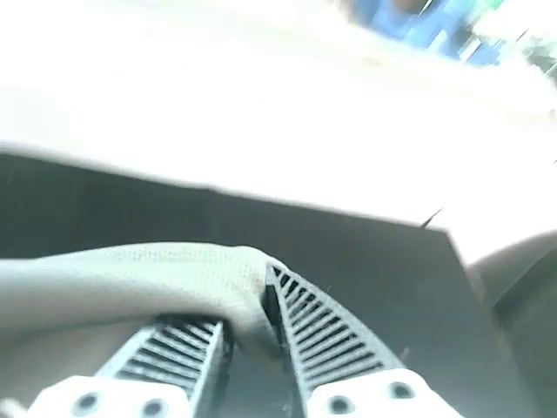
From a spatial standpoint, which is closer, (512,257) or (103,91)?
(103,91)

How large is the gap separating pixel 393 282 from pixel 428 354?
0.327 ft

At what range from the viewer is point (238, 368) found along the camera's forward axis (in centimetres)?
39.8

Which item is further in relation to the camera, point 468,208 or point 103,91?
point 468,208

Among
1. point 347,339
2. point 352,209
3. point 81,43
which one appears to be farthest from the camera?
point 352,209

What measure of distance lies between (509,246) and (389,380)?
755mm

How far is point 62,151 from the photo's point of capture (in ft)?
1.581

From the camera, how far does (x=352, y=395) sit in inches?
2.94

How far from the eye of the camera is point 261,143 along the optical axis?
507 mm

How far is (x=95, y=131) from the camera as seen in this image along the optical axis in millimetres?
470

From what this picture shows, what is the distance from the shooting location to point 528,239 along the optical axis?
710mm

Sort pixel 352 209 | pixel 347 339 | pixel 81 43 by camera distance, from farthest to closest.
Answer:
1. pixel 352 209
2. pixel 81 43
3. pixel 347 339

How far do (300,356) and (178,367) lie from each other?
27 mm

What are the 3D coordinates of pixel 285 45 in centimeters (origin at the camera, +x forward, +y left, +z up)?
(42.2, 0.5, 17.5)

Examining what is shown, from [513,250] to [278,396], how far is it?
537 millimetres

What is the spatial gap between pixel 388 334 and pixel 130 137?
1.312 feet

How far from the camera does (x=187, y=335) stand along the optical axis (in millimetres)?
96

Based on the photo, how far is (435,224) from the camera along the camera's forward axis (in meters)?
0.663

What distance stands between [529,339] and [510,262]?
0.149m

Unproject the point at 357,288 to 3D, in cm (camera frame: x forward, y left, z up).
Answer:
(51.3, -8.9, -10.4)

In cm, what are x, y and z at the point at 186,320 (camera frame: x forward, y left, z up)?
(10.2, 2.7, -2.9)

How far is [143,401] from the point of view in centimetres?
7.1
